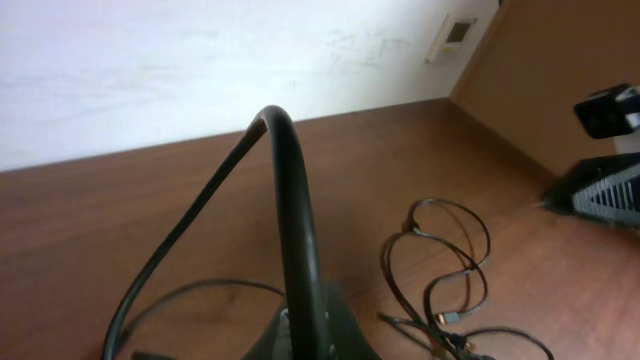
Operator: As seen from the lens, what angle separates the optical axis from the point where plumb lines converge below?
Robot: 49 deg
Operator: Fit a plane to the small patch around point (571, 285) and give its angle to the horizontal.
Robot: 0 deg
